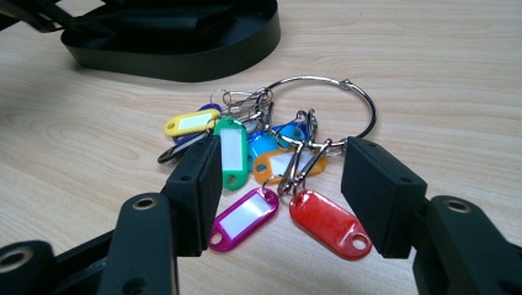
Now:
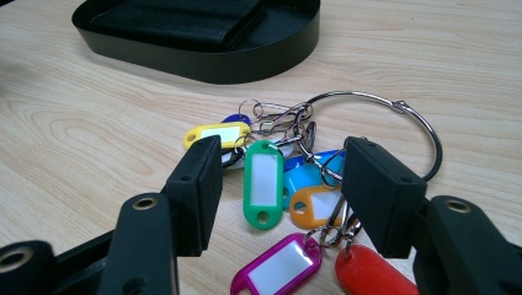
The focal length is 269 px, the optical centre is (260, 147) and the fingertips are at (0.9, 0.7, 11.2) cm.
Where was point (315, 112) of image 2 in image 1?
[275, 96]
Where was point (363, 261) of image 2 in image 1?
[310, 201]
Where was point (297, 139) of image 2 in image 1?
[257, 115]
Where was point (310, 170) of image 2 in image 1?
[268, 138]
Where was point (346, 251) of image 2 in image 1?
[297, 195]
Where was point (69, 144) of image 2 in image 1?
[65, 143]
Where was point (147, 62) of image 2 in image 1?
[130, 69]
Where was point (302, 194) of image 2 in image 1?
[262, 158]
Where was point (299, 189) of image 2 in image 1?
[260, 155]
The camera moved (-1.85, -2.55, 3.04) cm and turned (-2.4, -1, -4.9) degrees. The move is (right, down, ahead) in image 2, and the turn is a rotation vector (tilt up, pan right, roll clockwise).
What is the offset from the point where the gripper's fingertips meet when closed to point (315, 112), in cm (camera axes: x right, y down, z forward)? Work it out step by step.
In image 1: (275, 96)
Lens distortion: small
Corrected for the turn = (275, 96) rotated by (2.4, 1, 4.9) degrees = (285, 86)
Shift in x = 285 - 315 = -30 px
Pixels from centre = 285 - 260 = 25 px
Depth = (focal length * move right - pixels from centre * move ahead) / shift = (269 * (-1.85) - 25 * 3.04) / (-30) = (-497.65 - 76) / (-30) = -573.65 / (-30) = 19.1 cm
Right of the camera = (x - centre x) * depth / focal length = (315 - 260) * 19.1 / 269 = 3.9 cm
Down from the camera = (y - centre y) * depth / focal length = (112 - 147) * 19.1 / 269 = -2.5 cm
Offset = (right, down, depth) - fingertips = (3.9, -2.5, 19.1) - (0.9, 0.7, 11.2) = (3.0, -3.2, 7.9) cm
Is that point where the fingertips would close? no
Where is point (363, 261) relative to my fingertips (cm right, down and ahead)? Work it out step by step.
In image 1: (310, 201)
Lens distortion: small
Corrected for the turn = (310, 201) rotated by (2.4, 1, 4.9) degrees = (310, 194)
Shift in y = 194 - 261 = -67 px
Pixels from centre = 194 - 147 = 47 px
Depth = (focal length * move down - pixels from centre * move ahead) / shift = (269 * (-2.55) - 47 * 3.04) / (-67) = (-685.95 - 142.88) / (-67) = -828.83 / (-67) = 12.4 cm
Right of the camera = (x - centre x) * depth / focal length = (363 - 260) * 12.4 / 269 = 4.7 cm
Down from the camera = (y - centre y) * depth / focal length = (261 - 147) * 12.4 / 269 = 5.3 cm
Offset = (right, down, depth) - fingertips = (4.7, 5.3, 12.4) - (0.9, 0.7, 11.2) = (3.8, 4.6, 1.2) cm
Is that point where the fingertips would close? no
